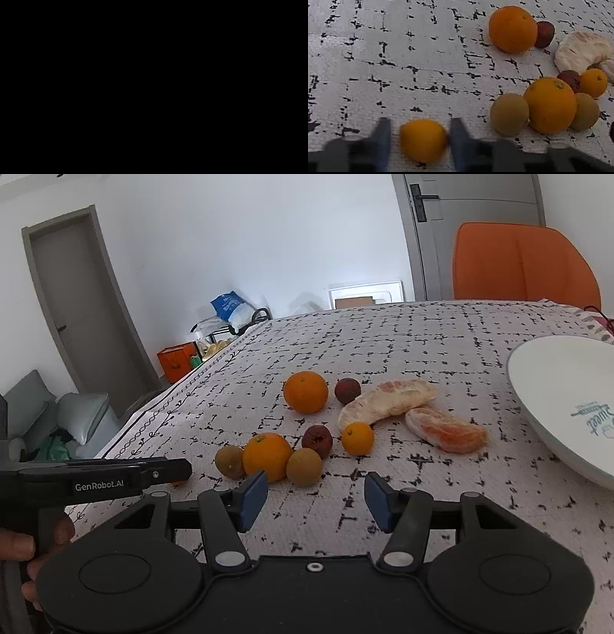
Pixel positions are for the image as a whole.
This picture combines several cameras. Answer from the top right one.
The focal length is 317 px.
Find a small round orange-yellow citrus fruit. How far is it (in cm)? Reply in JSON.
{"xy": [423, 141], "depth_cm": 15.8}
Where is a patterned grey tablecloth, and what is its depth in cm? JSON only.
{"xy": [349, 31], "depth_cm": 24.0}
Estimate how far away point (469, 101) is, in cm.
21.0
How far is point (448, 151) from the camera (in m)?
0.171
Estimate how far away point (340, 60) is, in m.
0.213
